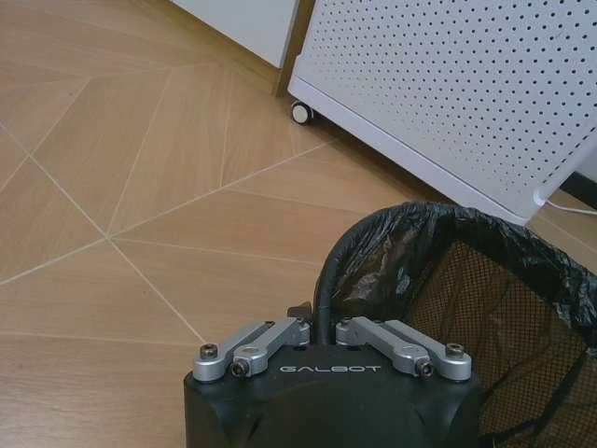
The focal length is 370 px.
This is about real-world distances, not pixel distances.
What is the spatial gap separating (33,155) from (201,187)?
0.791ft

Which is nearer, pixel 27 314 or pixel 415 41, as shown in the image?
pixel 27 314

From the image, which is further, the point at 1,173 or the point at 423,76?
the point at 423,76

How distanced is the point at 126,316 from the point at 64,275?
8.9 cm

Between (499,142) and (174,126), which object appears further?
(174,126)

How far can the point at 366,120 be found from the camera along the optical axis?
0.725 m

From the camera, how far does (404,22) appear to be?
0.609m

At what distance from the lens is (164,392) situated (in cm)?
36.1

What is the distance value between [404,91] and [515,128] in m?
0.194

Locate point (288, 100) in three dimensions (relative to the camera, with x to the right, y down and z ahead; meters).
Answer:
(-0.028, -0.317, 0.899)

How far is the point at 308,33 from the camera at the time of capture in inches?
28.59

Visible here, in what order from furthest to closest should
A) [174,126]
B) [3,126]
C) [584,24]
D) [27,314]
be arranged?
[174,126] > [3,126] > [584,24] > [27,314]

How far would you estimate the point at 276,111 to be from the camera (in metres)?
0.845

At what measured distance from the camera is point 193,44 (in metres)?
0.970

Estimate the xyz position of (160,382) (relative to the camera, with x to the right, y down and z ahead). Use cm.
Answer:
(-14.0, 15.3, 36.7)

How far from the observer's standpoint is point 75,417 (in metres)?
0.325

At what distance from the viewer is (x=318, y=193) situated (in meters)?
0.673

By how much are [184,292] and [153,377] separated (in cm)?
10.6

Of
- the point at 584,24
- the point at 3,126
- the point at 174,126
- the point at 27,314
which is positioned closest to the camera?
the point at 27,314

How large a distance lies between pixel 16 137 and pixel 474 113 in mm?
715

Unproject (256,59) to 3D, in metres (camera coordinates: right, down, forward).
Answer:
(-0.106, -0.421, 0.902)

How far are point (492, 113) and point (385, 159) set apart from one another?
0.281 meters

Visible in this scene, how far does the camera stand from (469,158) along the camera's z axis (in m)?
0.636
